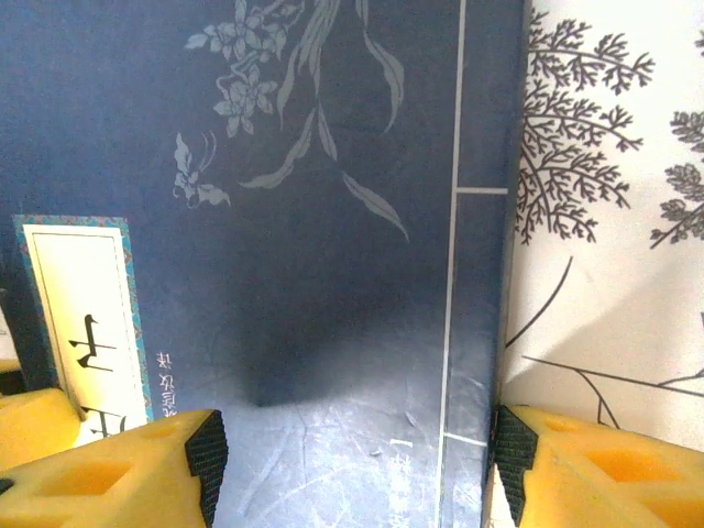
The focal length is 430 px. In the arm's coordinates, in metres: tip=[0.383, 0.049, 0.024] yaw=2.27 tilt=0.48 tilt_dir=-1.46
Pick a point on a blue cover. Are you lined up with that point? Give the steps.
Blue cover: at (308, 220)
Where the gripper would land: (360, 427)
Gap right in the picture ≈ -0.009 m
Gap up in the picture ≈ 0.045 m
Picture right, in the arm's axes = (cos(yaw), sin(yaw)) = (cos(2.27), sin(2.27)) = (-0.644, 0.765)
Picture up, in the arm's axes = (-sin(yaw), cos(yaw)) = (-0.765, -0.644)
Move = gap right * picture right + gap up * picture up = -0.009 * (-0.644, 0.765) + 0.045 * (-0.765, -0.644) = (-0.029, -0.036) m
Goal = tip + move = (0.383, 0.049) + (-0.029, -0.036) = (0.354, 0.013) m
Length of the move = sqrt((-0.029)^2 + (-0.036)^2) = 0.046 m
Lined up (within 0.02 m)? 0.046 >= 0.02, so no
